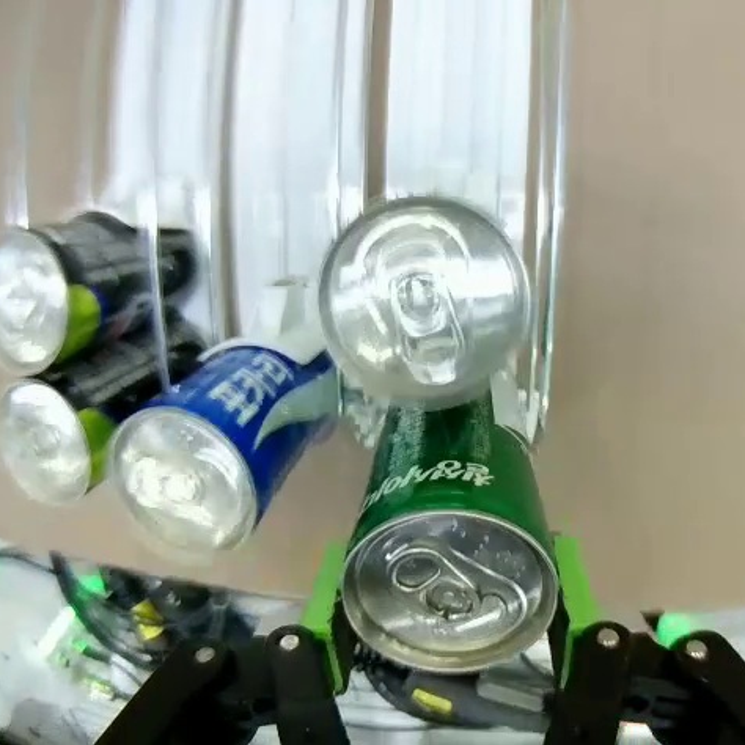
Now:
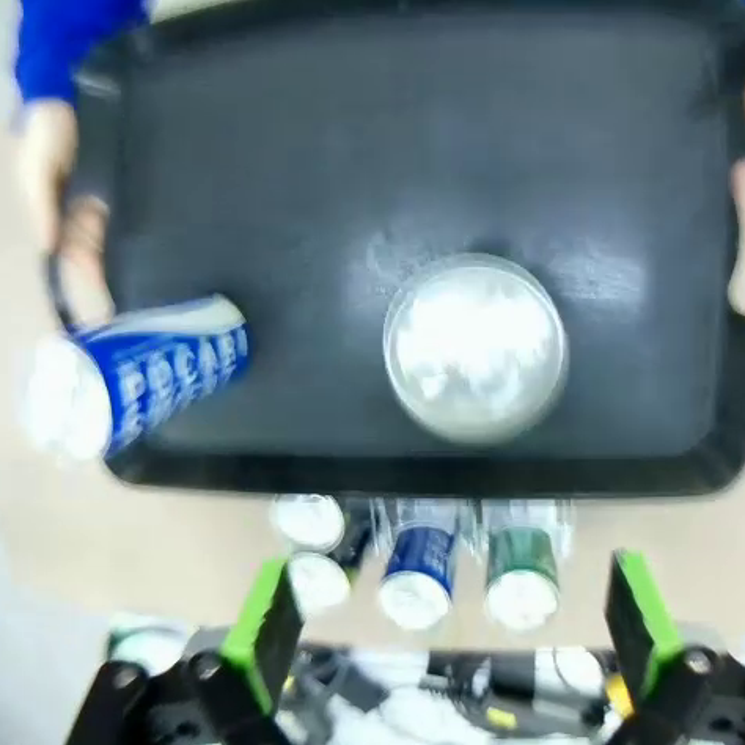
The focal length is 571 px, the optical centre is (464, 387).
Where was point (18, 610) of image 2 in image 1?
out of view
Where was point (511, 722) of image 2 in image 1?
[446, 708]
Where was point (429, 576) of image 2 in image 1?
[213, 423]
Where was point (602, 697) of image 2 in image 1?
hidden
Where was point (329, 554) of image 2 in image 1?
[57, 381]
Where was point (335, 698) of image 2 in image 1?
hidden
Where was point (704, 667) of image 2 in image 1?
on the gripper
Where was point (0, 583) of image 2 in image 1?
out of view
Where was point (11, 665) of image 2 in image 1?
out of view
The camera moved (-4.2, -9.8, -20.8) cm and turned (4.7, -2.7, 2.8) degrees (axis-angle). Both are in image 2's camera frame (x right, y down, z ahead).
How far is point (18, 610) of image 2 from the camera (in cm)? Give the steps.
Match in image 1: out of view, so can't triangulate
Depth ≈ 173.2 cm
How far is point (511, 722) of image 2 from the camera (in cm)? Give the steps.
Match in image 1: (446, 708)
Lens distortion: too large to triangulate
Depth ≈ 67.2 cm
